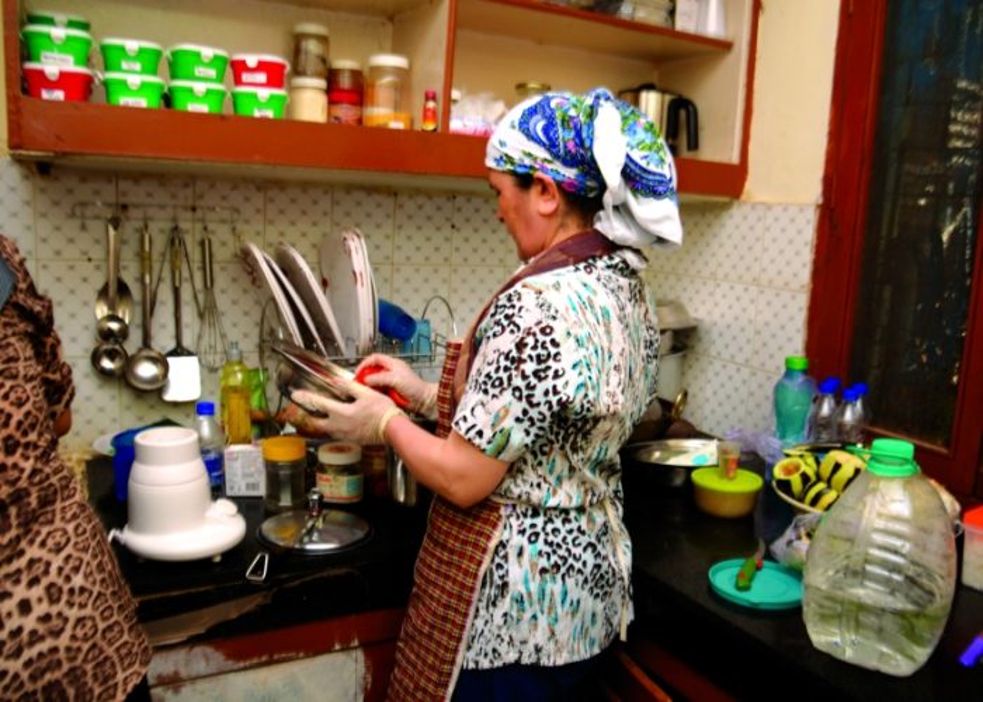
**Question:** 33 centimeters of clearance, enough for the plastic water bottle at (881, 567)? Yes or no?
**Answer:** yes

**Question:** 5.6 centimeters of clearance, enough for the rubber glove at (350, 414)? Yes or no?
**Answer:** no

